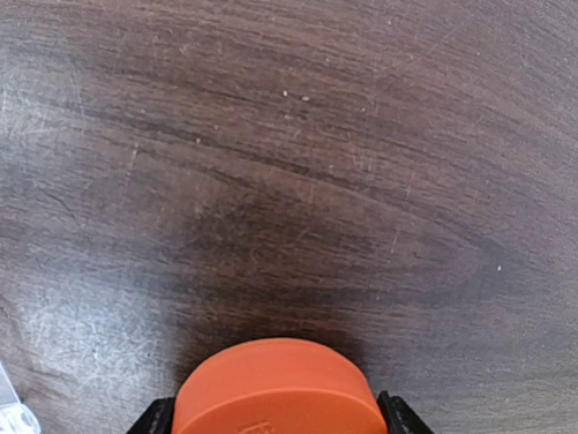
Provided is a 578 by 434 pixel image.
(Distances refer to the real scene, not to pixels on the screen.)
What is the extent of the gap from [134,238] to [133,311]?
1.9 centimetres

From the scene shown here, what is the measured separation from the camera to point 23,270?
0.294 ft

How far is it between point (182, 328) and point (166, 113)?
0.180 feet

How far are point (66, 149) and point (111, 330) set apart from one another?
49mm

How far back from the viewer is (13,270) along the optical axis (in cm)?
8.9

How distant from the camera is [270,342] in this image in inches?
3.50

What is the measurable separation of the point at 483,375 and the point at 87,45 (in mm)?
153

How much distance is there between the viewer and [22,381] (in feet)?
0.301

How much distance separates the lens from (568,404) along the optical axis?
0.388ft

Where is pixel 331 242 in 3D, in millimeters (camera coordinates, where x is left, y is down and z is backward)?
(-11, 7, -99)

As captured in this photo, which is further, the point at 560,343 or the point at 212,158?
the point at 560,343

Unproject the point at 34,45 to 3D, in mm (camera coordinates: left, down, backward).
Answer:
(70, -47, -84)

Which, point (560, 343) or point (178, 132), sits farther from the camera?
point (560, 343)

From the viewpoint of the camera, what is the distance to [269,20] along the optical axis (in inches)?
3.63

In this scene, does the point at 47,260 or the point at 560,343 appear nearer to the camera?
the point at 47,260

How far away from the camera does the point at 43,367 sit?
0.303 ft

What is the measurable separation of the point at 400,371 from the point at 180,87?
9.9cm

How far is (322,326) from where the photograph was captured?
10.1 centimetres

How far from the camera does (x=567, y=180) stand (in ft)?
0.354

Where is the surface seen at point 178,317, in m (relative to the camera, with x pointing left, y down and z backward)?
(0.028, 0.026, -0.096)

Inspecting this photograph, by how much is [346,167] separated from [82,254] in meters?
0.072
